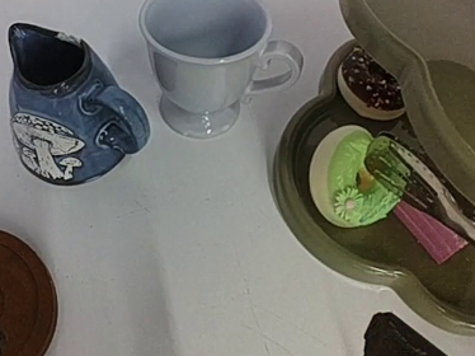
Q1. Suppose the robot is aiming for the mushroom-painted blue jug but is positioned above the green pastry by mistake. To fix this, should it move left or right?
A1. left

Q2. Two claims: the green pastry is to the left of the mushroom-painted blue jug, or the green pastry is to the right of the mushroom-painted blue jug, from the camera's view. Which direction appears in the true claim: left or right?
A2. right

